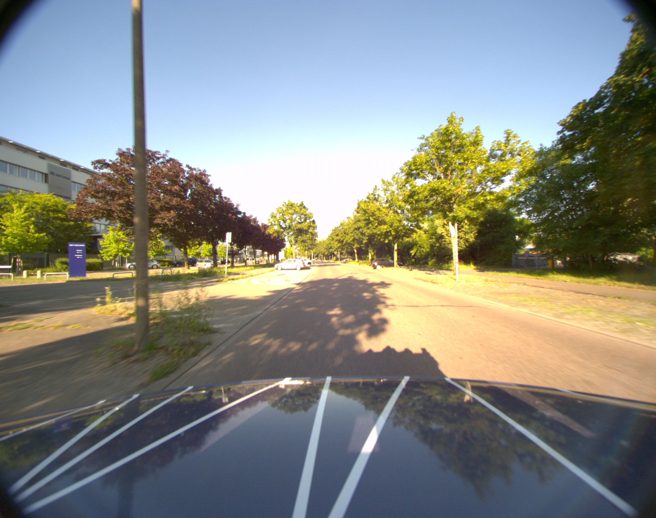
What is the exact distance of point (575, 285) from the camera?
11743mm

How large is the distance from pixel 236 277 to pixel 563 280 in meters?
21.2

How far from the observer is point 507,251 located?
24.8 metres

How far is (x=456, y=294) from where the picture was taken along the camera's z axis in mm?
10476

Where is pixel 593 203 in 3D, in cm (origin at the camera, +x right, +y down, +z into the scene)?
(1432, -313, 1247)

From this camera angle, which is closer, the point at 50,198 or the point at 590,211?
the point at 590,211

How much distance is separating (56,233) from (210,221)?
32.6m

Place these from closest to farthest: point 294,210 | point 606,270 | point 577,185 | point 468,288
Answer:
point 468,288 < point 606,270 < point 577,185 < point 294,210

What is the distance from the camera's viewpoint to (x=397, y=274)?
73.4 feet

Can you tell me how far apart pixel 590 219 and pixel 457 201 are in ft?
29.7

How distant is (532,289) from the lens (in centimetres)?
1118

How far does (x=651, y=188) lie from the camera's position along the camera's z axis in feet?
32.1

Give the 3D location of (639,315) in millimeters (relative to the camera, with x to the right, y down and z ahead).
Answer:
(8539, 1490, 6336)

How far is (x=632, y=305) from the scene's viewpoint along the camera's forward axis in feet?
24.5

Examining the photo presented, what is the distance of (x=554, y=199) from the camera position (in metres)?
15.2

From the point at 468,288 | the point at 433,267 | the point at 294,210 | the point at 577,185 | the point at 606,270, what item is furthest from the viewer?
the point at 294,210

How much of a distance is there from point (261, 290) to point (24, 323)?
299 inches

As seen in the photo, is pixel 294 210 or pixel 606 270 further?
pixel 294 210

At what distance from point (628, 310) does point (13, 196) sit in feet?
193

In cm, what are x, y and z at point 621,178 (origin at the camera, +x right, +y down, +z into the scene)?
(1281, -366, 1010)

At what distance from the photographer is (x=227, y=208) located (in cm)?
3139

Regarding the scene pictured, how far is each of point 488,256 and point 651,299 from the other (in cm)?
2163

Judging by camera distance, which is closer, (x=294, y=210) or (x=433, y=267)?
(x=433, y=267)
